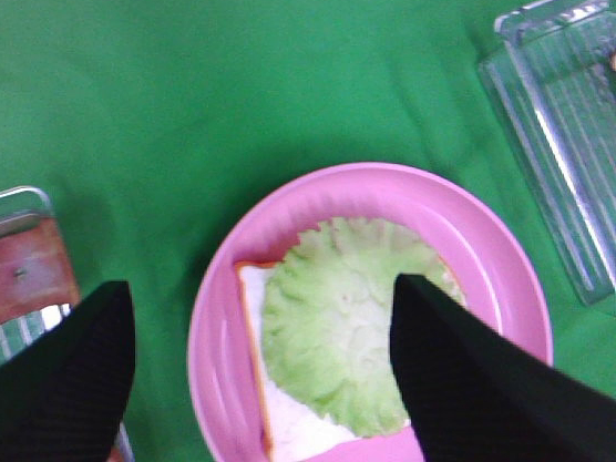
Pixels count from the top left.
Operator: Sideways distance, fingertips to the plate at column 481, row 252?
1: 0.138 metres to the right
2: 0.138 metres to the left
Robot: 1
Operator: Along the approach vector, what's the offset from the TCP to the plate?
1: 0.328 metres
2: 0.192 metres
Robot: 2
